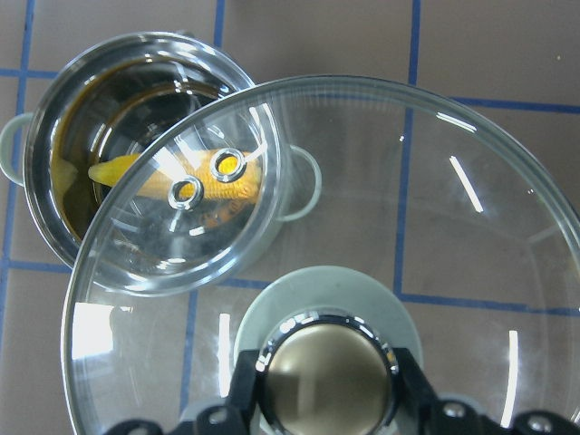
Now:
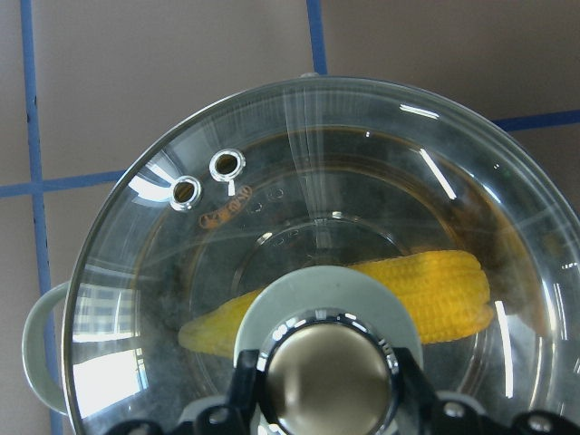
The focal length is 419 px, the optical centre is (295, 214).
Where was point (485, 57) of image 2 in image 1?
[320, 48]
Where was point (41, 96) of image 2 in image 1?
[36, 14]
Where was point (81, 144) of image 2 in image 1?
[57, 51]
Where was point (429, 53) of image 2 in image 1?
[286, 39]
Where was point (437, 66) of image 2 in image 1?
[290, 48]
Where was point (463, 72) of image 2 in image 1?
[305, 55]
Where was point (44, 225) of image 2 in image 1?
[24, 99]
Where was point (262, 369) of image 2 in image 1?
moved
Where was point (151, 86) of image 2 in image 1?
[110, 23]
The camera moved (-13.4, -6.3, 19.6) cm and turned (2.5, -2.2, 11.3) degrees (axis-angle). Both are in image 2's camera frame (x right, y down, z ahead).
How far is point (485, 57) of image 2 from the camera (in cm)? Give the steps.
Same point in image 1: (320, 48)
Lens distortion: small
Without the rotation = (320, 48) rotated by (-2.5, 2.2, -11.3) degrees = (305, 65)
Shift in x = 305 - 485 = -180 px
Pixels from centre = 305 - 295 = 10 px
Depth = (focal length · move right - pixels from centre · move ahead) / shift = (419 · (-13.4) - 10 · 19.6) / (-180) = (-5614.6 - 196) / (-180) = -5810.6 / (-180) = 32.3 cm
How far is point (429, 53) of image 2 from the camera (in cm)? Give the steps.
Same point in image 1: (286, 39)
Lens distortion: small
Without the rotation = (286, 39) rotated by (-2.5, 2.2, -11.3) degrees = (270, 64)
Shift in x = 270 - 429 = -159 px
Pixels from centre = 270 - 295 = -25 px
Depth = (focal length · move right - pixels from centre · move ahead) / shift = (419 · (-13.4) - (-25) · 19.6) / (-159) = (-5614.6 - (-490)) / (-159) = -5124.6 / (-159) = 32.2 cm
